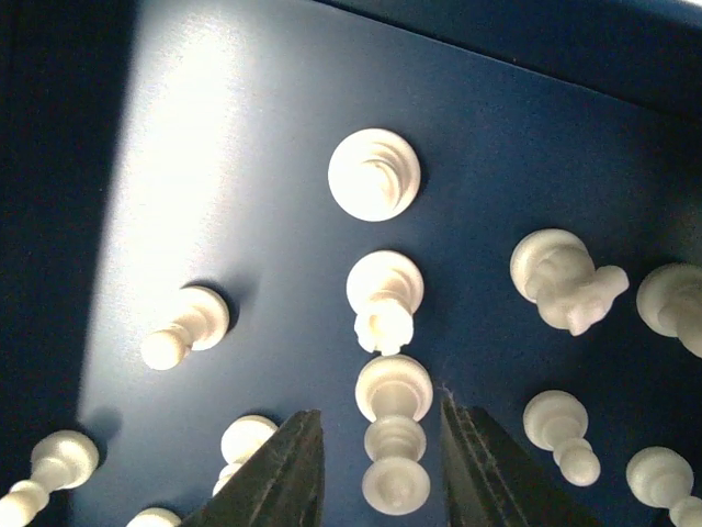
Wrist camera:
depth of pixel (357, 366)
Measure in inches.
4.7
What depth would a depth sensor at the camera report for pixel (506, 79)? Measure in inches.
3.9
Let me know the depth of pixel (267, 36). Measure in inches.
4.0
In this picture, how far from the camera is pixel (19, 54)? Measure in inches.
4.2
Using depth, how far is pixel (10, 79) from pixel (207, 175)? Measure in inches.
1.8
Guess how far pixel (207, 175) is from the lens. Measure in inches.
4.4
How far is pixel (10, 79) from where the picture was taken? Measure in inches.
4.3
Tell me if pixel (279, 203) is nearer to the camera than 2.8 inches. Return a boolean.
False
